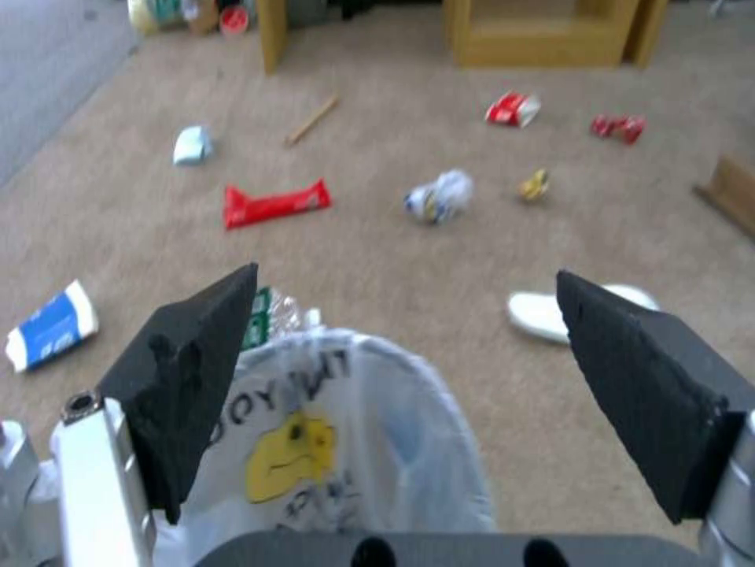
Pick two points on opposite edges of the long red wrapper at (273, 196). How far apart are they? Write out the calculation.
Actual size ≈ 21.9 cm
Opposite edges: (224, 208), (325, 185)
Size in the image = √((325 - 224)² + (208 - 185)²) = 104 px
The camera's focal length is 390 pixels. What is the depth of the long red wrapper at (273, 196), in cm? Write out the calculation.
Depth = focal length × actual size / size in the image = 390 × 21.9 / 104 = 82.1 cm
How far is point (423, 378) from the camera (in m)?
0.298
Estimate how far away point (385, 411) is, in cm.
33.2
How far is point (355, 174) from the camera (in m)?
0.950
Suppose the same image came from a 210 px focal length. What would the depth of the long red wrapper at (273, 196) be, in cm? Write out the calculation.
Depth = focal length × actual size / size in the image = 210 × 21.9 / 104 = 44.2 cm
